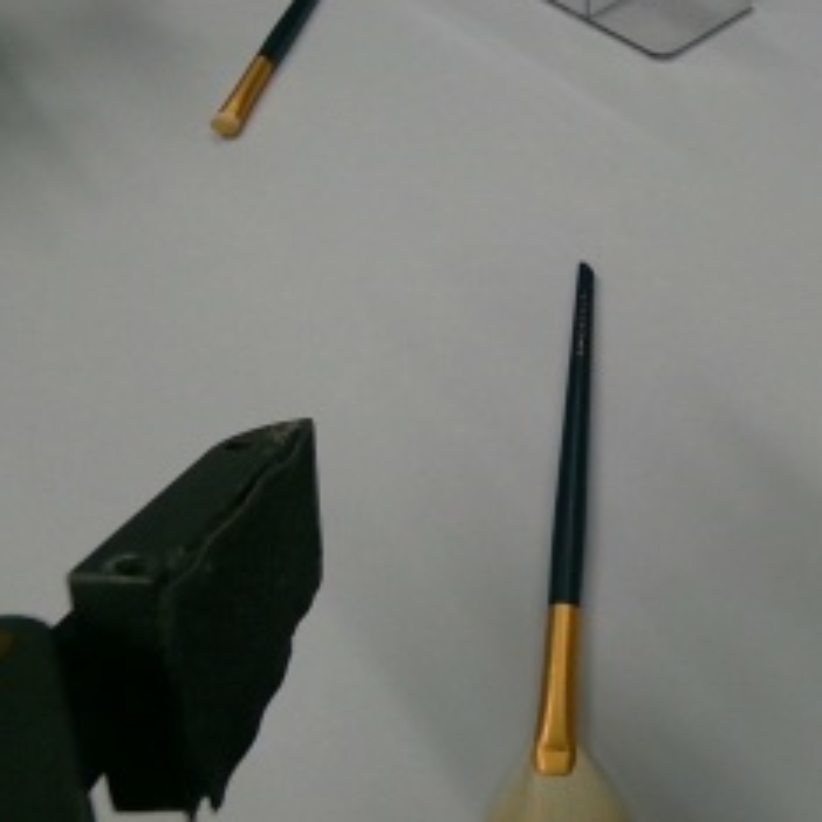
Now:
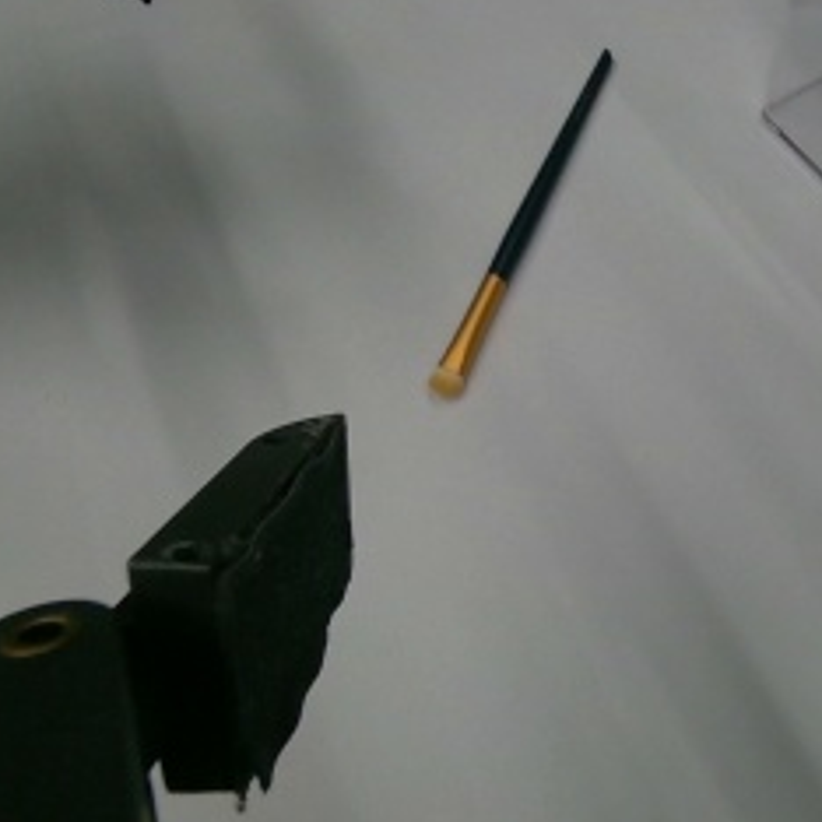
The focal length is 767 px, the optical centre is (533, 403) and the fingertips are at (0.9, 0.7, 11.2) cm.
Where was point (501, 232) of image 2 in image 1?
[271, 27]
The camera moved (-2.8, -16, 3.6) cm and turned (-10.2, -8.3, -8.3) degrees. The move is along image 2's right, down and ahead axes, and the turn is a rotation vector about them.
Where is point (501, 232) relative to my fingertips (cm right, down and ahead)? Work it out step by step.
Match in image 1: (271, 27)
Lens distortion: small
With the camera's turn undone = (271, 27) rotated by (10.2, 8.3, 8.3) degrees = (438, -173)
Shift in y = -173 - 232 = -405 px
Pixels from centre = -173 - 403 = -576 px
Depth = (focal length * move down - pixels from centre * move ahead) / shift = (767 * (-16) - (-576) * 3.6) / (-405) = (-12272 - (-2073.6)) / (-405) = -10198.4 / (-405) = 25.2 cm
Right of the camera = (x - centre x) * depth / focal length = (501 - 533) * 25.2 / 767 = -1.1 cm
Down from the camera = (y - centre y) * depth / focal length = (232 - 403) * 25.2 / 767 = -5.6 cm
Offset = (right, down, depth) - fingertips = (-1.1, -5.6, 25.2) - (0.9, 0.7, 11.2) = (-2.0, -6.3, 14.0) cm
Between the fingers? no
